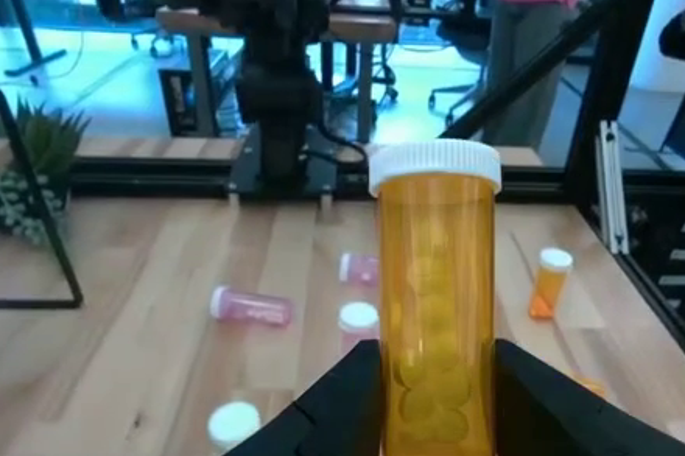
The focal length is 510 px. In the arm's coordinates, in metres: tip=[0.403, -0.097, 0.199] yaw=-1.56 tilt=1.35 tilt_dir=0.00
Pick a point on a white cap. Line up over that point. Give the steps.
White cap: pixel (444, 156)
Going straight down, the gripper lands at: (431, 365)
Gap right in the picture ≈ -0.002 m
Gap up in the picture ≈ 0.008 m
Picture right, in the arm's axes = (cos(yaw), sin(yaw)) = (cos(-1.56), sin(-1.56)) = (0.011, -1.000)
Picture up, in the arm's axes = (-sin(yaw), cos(yaw)) = (1.000, 0.011)
Move = gap right × picture right + gap up × picture up = -0.002 × (0.011, -1.000) + 0.008 × (1.000, 0.011) = (0.008, 0.002) m
Goal = tip + move = (0.403, -0.097) + (0.008, 0.002) = (0.411, -0.095) m
Length of the move = √(0.008² + 0.002²) = 0.008 m
Lined up to begin with (within 0.02 m)? 0.008 < 0.02, so yes
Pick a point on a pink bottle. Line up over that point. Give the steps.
Pink bottle: pixel (235, 305)
Going straight down, the gripper lands at: (431, 365)
Gap right in the picture ≈ -0.124 m
Gap up in the picture ≈ 0.257 m
Picture right, in the arm's axes = (cos(yaw), sin(yaw)) = (cos(-1.56), sin(-1.56)) = (0.011, -1.000)
Picture up, in the arm's axes = (-sin(yaw), cos(yaw)) = (1.000, 0.011)
Move = gap right × picture right + gap up × picture up = -0.124 × (0.011, -1.000) + 0.257 × (1.000, 0.011) = (0.256, 0.127) m
Goal = tip + move = (0.403, -0.097) + (0.256, 0.127) = (0.659, 0.030) m
Length of the move = √(0.256² + 0.127²) = 0.286 m
Lined up to begin with (within 0.02 m)? 0.286 ≥ 0.02, so no
